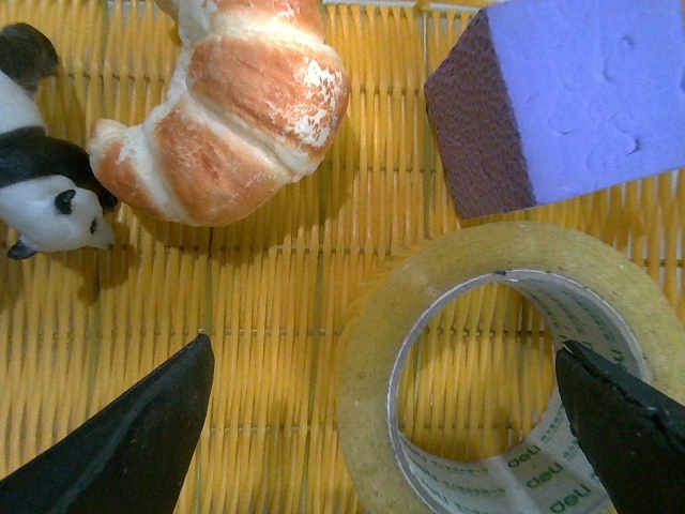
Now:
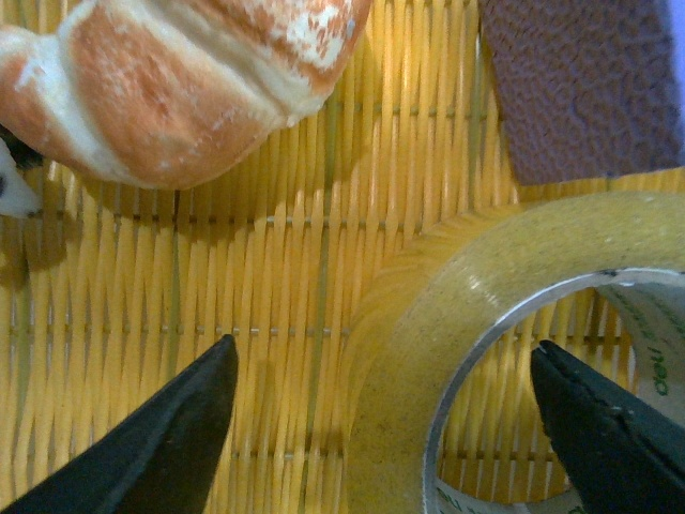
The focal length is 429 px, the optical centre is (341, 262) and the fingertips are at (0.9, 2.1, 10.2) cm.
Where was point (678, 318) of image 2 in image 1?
[566, 308]
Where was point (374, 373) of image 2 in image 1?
[353, 340]
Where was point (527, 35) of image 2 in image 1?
[453, 119]
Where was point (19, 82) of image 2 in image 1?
[119, 159]
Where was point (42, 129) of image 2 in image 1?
[132, 188]
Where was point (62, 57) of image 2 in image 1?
[148, 142]
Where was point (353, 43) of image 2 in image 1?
[337, 128]
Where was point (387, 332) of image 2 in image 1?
[362, 315]
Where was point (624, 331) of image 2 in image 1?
[545, 326]
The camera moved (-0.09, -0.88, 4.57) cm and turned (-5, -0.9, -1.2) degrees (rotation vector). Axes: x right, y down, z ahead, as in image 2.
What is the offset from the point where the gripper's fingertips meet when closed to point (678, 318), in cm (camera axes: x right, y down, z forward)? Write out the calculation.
Match in image 1: (566, 308)
Lens distortion: small
With the camera's turn undone = (566, 308) rotated by (5, 0.9, 1.2) degrees = (573, 275)
Disparity in x = 573 - 678 = -105 px
Pixels from centre = 573 - 341 = 232 px
Depth = (focal length * move right - pixels from centre * move ahead) / disparity = (429 * (-0.09) - 232 * 4.57) / (-105) = (-38.61 - 1060.24) / (-105) = -1098.85 / (-105) = 10.5 cm
Right of the camera ~ 8.4 cm
Down from the camera ~ 1.4 cm
Offset = (right, down, depth) - fingertips = (8.4, 1.4, 10.5) - (0.9, 2.1, 10.2) = (7.5, -0.7, 0.3) cm
Would closing now pinch that exact spot? no
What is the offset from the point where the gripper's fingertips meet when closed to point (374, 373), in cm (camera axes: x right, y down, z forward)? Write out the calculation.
Match in image 1: (353, 340)
Lens distortion: small
With the camera's turn undone = (353, 340) rotated by (5, 0.9, 1.2) degrees = (358, 302)
Disparity in y = 302 - 373 = -71 px
Pixels from centre = 302 - 262 = 40 px
Depth = (focal length * move down - pixels from centre * move ahead) / disparity = (429 * (-0.88) - 40 * 4.57) / (-71) = (-377.52 - 182.8) / (-71) = -560.32 / (-71) = 7.9 cm
Right of the camera = (x - centre x) * depth / focal length = (374 - 341) * 7.9 / 429 = 0.6 cm
Down from the camera = (y - centre y) * depth / focal length = (373 - 262) * 7.9 / 429 = 2.0 cm
Offset = (right, down, depth) - fingertips = (0.6, 2.0, 7.9) - (0.9, 2.1, 10.2) = (-0.3, -0.1, -2.3) cm
Would closing now pinch that exact spot? maybe
